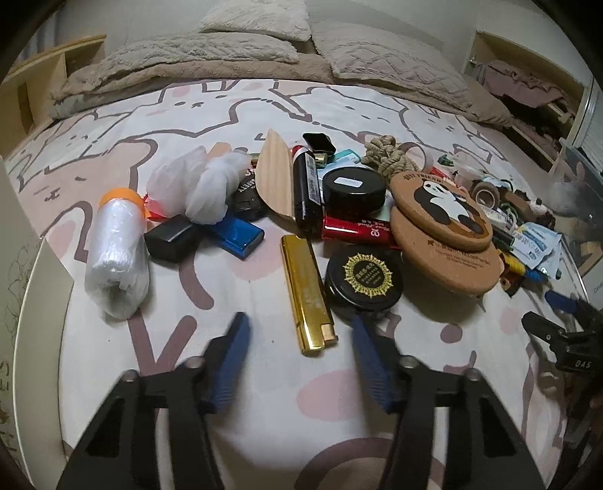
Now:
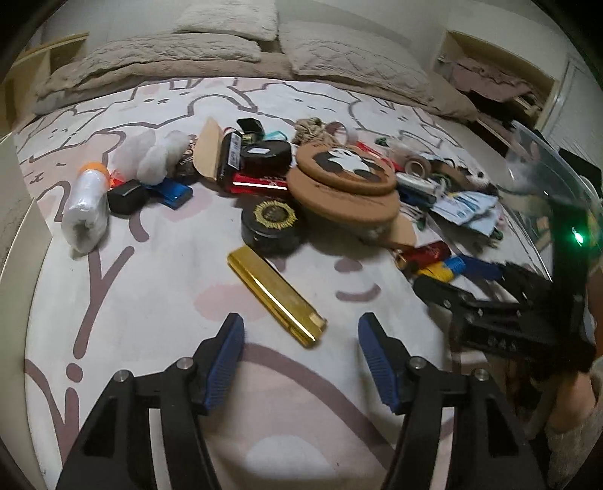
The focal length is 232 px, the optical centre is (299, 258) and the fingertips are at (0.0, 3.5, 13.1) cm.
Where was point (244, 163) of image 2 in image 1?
[327, 197]
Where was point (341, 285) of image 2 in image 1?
[448, 357]
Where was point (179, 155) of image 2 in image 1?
[238, 181]
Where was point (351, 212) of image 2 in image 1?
[469, 281]
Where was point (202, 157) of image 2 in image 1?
[272, 187]
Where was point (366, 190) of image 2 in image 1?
[475, 246]
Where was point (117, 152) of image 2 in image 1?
[154, 175]
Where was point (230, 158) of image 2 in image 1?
[310, 189]
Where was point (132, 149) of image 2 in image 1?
[177, 175]
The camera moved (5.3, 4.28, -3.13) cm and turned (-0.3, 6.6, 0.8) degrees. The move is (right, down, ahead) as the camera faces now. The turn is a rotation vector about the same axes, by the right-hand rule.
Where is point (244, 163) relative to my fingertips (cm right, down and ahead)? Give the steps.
In image 1: (327, 197)
Lens distortion: too large to triangulate
Estimated depth ≈ 19.0 cm
Right of the camera ≈ -4.9 cm
Down from the camera ≈ -8.5 cm
From the fingertips = (right, down, depth) - fingertips = (-4.9, -8.5, 19.0) - (0.0, 3.5, 13.1) = (-4.9, -12.0, 5.9) cm
Between the fingers? no
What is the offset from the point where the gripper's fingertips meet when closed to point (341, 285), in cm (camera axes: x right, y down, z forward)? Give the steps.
In image 1: (448, 357)
Lens distortion: too large to triangulate
Estimated depth ≈ 15.9 cm
Right of the camera = (x - centre x) · depth / focal length = (341 - 299) · 15.9 / 232 = 2.9 cm
Down from the camera = (y - centre y) · depth / focal length = (285 - 258) · 15.9 / 232 = 1.9 cm
From the fingertips = (right, down, depth) - fingertips = (2.9, 1.9, 15.9) - (0.0, 3.5, 13.1) = (2.9, -1.6, 2.8) cm
Between the fingers? no
